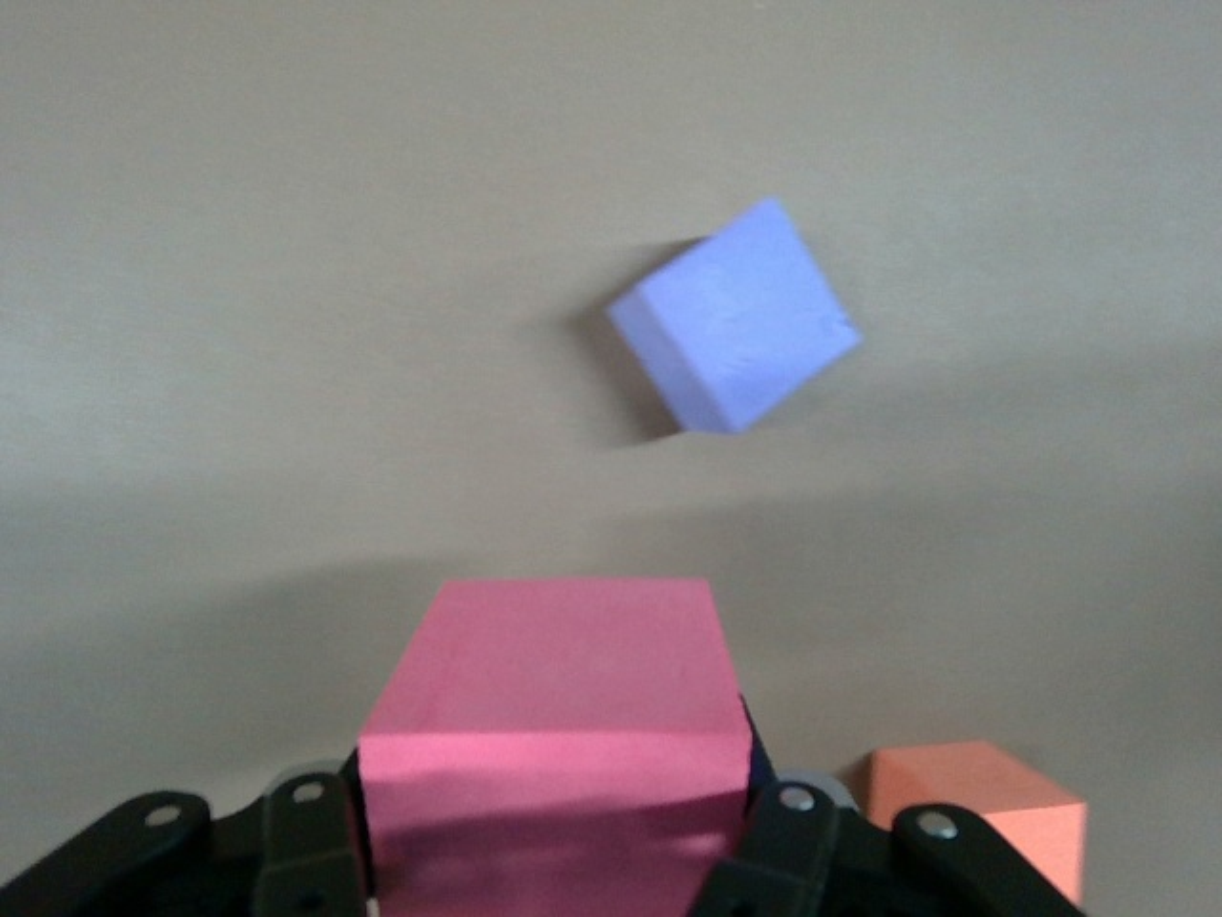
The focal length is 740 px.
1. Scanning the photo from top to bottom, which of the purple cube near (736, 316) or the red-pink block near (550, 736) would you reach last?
The red-pink block
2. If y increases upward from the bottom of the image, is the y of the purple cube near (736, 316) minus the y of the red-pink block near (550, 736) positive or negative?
Positive
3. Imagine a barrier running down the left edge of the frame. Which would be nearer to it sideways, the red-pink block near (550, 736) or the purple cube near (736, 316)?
The red-pink block
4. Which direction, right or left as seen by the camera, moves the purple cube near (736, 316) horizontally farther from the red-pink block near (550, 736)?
Right
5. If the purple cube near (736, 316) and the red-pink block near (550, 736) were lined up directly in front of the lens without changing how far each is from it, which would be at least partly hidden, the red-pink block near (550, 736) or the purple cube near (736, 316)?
The purple cube
